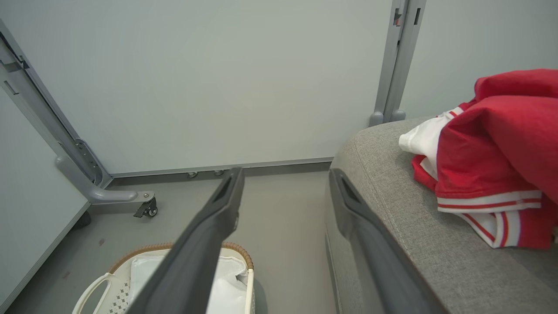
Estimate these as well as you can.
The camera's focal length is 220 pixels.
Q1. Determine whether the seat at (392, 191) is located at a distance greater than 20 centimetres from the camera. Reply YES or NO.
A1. YES

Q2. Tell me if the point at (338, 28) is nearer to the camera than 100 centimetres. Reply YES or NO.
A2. YES

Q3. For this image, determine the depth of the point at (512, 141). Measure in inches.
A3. ~5.5 inches

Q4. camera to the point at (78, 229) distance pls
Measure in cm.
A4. ~68.3 centimetres

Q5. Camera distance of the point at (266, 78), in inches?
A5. ~22.8 inches

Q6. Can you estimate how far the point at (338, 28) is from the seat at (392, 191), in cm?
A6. ~43.1 centimetres

